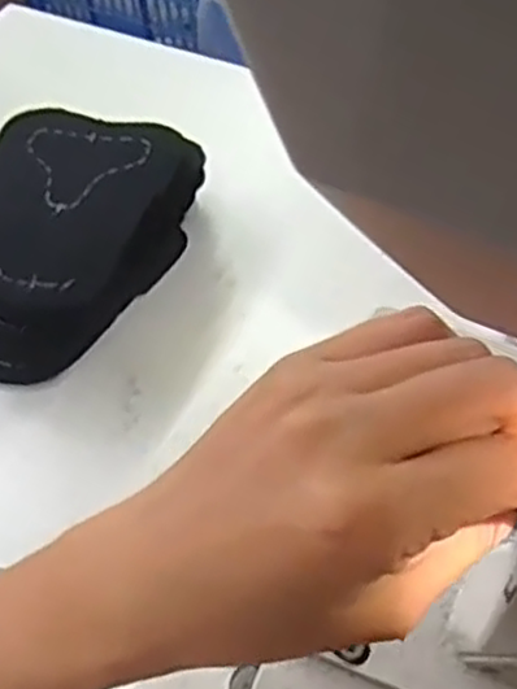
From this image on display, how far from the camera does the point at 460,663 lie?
0.35 metres

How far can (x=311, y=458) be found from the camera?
181 mm

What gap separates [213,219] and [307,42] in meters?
0.42

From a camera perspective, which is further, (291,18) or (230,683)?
(230,683)

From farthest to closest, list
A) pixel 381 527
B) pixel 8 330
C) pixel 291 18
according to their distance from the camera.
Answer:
pixel 8 330, pixel 381 527, pixel 291 18

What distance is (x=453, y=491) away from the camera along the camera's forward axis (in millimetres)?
180

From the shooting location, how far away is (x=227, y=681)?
0.37 m

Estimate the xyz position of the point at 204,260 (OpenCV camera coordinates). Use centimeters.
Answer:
(-3.3, -5.2, 54.1)

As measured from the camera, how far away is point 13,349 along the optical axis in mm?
490

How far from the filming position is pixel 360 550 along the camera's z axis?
0.17 metres

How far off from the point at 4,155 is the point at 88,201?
63 mm

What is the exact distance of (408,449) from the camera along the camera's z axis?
18.2 cm

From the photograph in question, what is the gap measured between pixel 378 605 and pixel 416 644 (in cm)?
18.4

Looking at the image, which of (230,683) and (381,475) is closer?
(381,475)

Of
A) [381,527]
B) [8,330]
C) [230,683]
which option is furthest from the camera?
[8,330]

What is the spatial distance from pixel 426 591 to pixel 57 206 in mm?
330

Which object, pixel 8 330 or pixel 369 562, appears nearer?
pixel 369 562

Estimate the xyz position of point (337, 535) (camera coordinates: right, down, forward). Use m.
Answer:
(0.016, 0.039, 0.173)

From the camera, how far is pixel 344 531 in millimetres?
173

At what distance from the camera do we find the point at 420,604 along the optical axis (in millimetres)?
204

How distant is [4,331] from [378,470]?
0.36 metres

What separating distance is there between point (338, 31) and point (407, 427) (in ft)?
0.27

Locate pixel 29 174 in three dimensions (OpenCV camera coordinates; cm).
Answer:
(-12.3, -9.1, 48.2)
